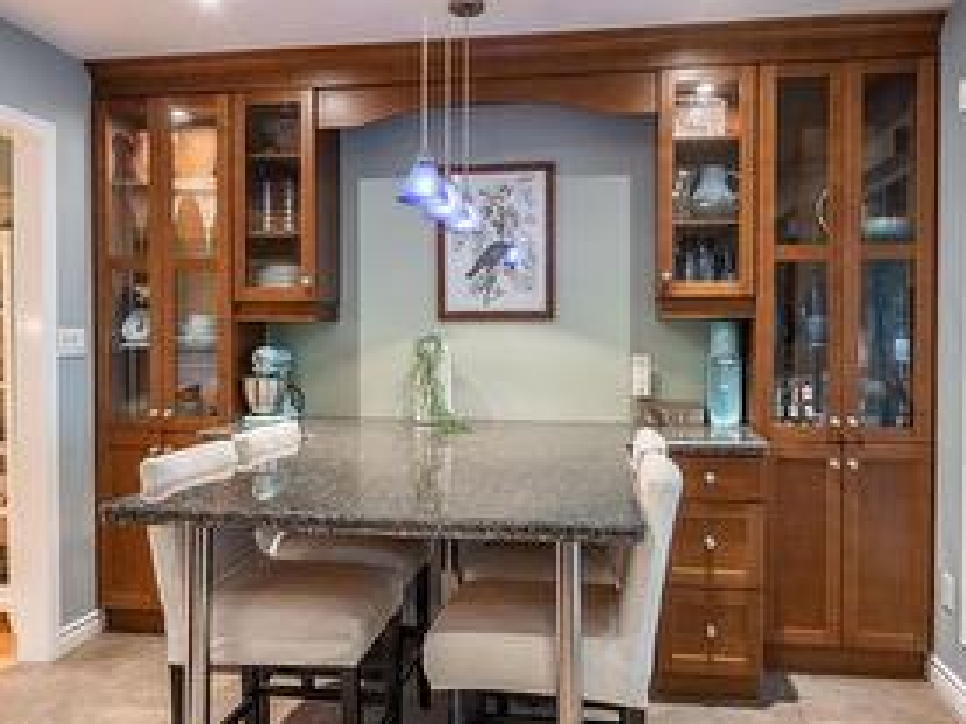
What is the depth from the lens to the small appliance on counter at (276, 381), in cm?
362.9
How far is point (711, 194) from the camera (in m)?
3.29
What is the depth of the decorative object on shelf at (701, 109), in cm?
325.4
